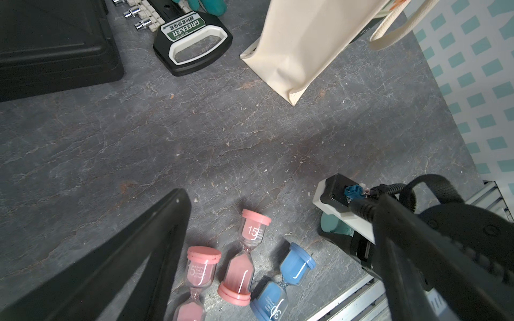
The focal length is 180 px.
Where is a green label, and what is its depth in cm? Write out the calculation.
Pixel: (188, 23)
Edges: (165, 34), (201, 17)
Apparent span = √((201 - 165)² + (34 - 17)²) = 40 px
Actual span ≈ 6.8 cm
Depth = focal length · actual span / apparent span = 180 · 6.8 / 40 = 30.6 cm
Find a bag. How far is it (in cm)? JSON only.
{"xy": [309, 30], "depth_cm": 24.4}
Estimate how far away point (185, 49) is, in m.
0.306
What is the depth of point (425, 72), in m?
0.534
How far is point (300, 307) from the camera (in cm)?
27.1
